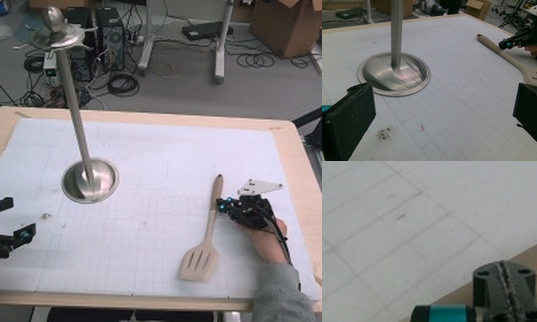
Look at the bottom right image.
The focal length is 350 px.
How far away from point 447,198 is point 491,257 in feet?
0.129

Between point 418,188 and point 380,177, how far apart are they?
21 millimetres

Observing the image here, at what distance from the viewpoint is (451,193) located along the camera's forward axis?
162 millimetres

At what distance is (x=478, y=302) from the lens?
9.4cm

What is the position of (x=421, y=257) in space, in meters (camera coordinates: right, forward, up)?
(-0.003, 0.139, -0.007)

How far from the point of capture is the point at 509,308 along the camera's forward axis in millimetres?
77

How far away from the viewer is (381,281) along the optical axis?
0.439 ft

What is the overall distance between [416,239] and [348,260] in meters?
0.029

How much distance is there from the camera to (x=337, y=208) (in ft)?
0.539

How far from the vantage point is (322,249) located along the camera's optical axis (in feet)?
0.487

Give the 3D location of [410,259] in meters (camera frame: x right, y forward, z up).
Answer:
(-0.007, 0.140, -0.007)

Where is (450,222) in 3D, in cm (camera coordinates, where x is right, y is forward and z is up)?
(0.9, 15.0, 0.8)

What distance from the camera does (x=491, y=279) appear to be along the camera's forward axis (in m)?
0.090

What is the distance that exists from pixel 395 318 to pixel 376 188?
2.80 inches

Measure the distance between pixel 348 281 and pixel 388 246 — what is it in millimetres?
22

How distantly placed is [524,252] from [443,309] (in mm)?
43

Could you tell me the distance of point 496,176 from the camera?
0.166 metres

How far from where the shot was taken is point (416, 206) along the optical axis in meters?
0.159
